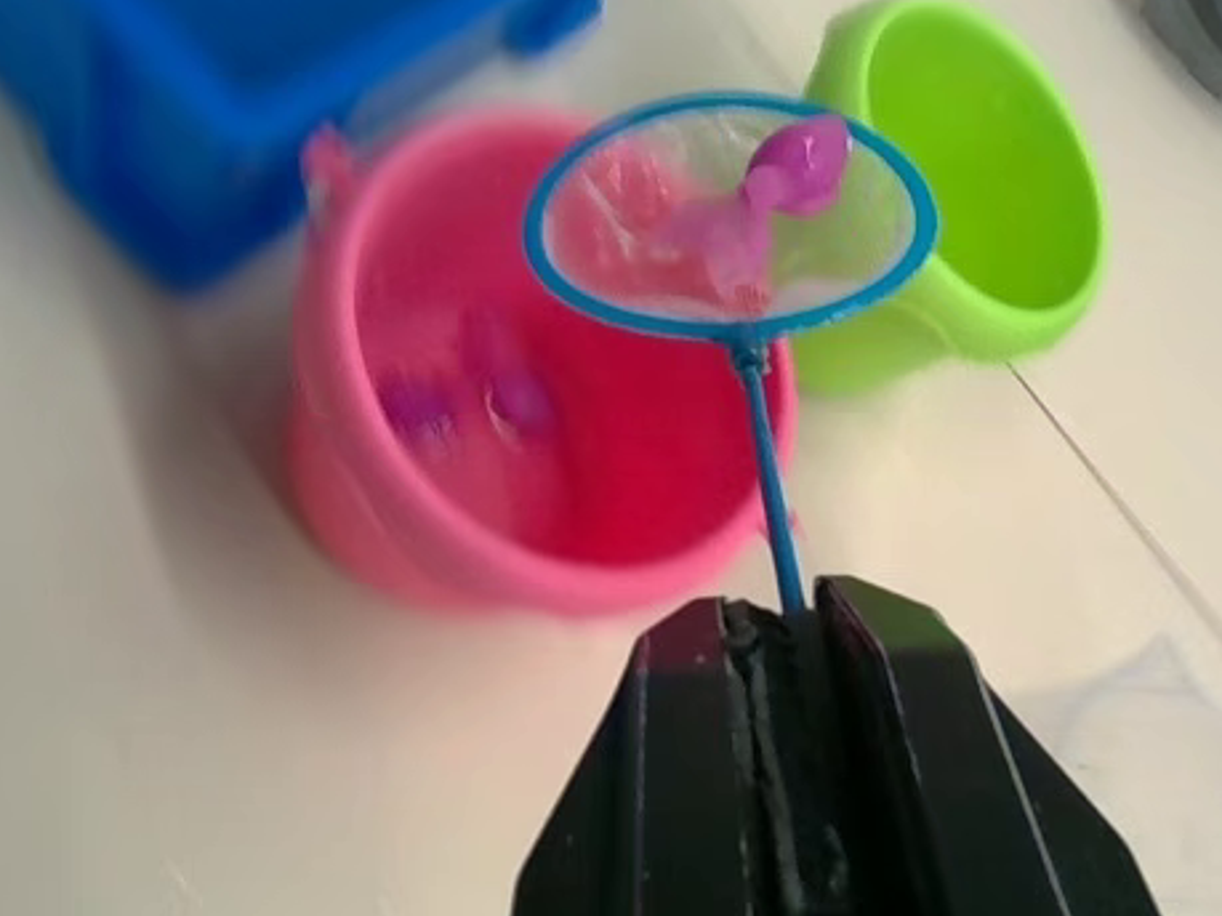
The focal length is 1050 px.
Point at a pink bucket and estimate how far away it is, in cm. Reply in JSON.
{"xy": [611, 512], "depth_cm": 29.3}
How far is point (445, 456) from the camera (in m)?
0.286
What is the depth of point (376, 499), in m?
0.213
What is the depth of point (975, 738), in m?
0.067
